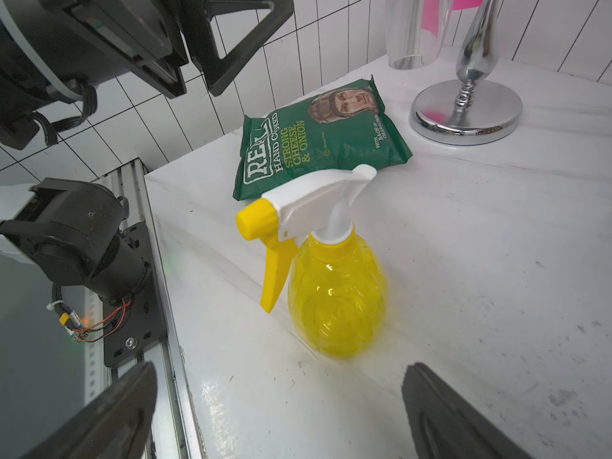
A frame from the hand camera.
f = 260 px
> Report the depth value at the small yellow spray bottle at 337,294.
18.6 cm
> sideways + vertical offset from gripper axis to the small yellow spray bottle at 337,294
4.0 cm to the right, then 3.5 cm down
